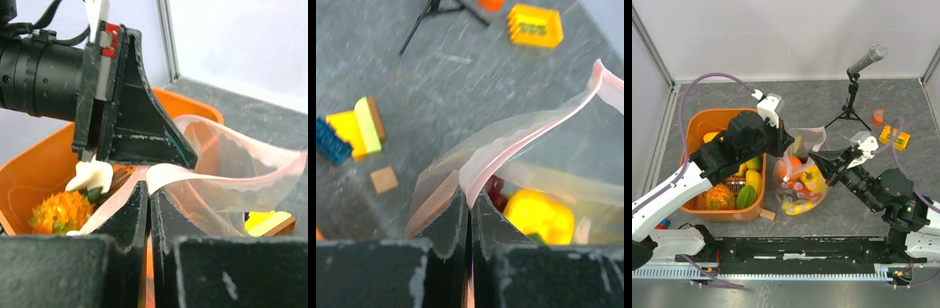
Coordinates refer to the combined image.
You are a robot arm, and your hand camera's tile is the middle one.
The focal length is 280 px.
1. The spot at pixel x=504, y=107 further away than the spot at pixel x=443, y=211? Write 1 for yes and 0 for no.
1
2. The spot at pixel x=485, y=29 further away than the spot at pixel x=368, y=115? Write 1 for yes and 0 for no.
1
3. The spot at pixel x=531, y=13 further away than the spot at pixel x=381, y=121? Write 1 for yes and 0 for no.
1
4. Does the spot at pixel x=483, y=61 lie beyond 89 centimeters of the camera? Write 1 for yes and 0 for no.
0
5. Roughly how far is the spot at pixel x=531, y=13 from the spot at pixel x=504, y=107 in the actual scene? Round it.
21 centimeters
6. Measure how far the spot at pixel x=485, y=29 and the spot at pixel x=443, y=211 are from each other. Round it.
51 centimeters
